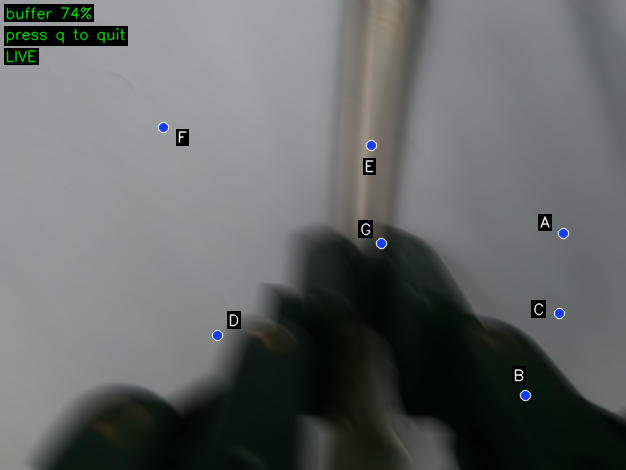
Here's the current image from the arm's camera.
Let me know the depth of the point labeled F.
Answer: 10.3 cm
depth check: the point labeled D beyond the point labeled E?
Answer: Yes
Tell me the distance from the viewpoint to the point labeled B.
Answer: 5.5 cm
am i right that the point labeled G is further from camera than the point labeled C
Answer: No
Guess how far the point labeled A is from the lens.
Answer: 10.5 cm
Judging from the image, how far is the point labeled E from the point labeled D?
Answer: 6.1 cm
